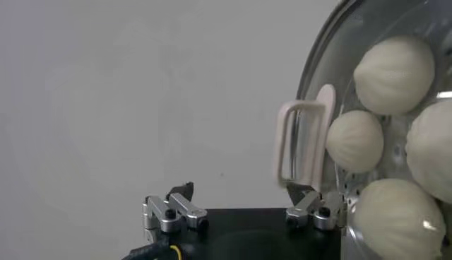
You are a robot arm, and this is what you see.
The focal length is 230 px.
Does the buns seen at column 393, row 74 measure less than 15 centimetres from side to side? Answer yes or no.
Yes.

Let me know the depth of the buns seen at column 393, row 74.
Approx. 21.2 centimetres.

